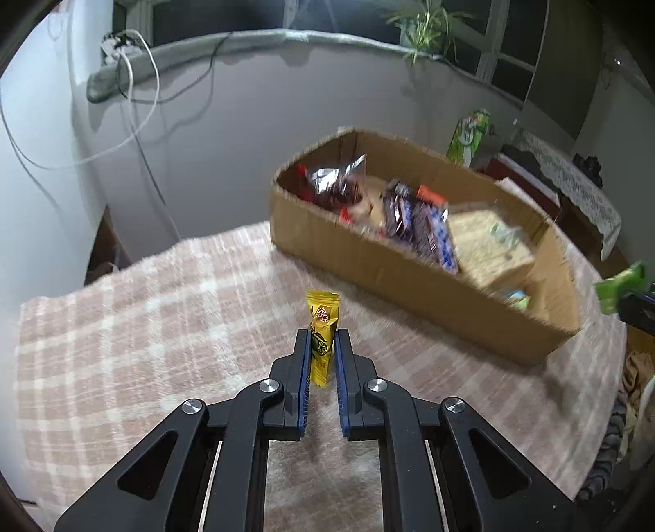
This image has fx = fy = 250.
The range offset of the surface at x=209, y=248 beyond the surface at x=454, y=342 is three centimetres.
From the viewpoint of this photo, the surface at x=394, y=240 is seventeen centimetres away.
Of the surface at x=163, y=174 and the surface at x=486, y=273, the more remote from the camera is the surface at x=163, y=174.
